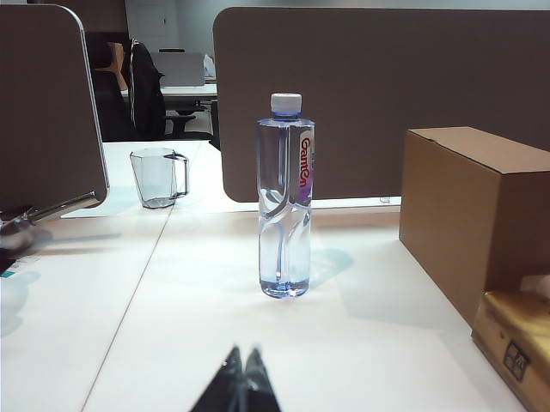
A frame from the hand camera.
Question: Width of the bottle at <285, 196> please. Report lengths in cm.
Answer: 5.9 cm

Question: At what distance from the camera does the bottle at <285, 196> appear? Report lengths in cm.
Answer: 42.3 cm

Question: Give an estimate of the overall length of the bottle at <285, 196>. Report lengths in cm.
Answer: 23.4 cm

